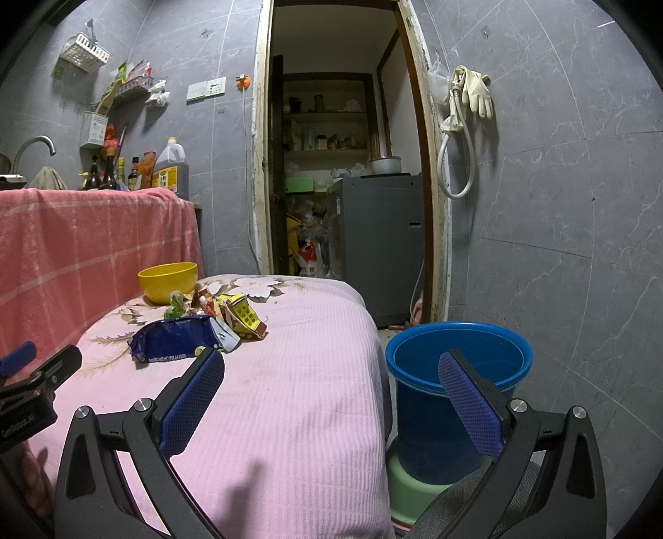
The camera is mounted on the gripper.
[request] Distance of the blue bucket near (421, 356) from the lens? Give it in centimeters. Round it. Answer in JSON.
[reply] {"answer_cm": 50}
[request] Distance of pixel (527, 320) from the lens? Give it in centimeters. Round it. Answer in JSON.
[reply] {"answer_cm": 62}
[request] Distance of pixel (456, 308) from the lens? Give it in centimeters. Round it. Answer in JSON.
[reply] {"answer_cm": 101}
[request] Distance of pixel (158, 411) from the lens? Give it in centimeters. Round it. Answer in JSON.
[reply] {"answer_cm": 6}
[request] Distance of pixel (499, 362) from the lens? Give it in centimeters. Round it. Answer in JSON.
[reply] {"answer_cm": 40}
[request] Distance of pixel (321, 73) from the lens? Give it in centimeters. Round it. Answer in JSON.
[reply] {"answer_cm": 180}
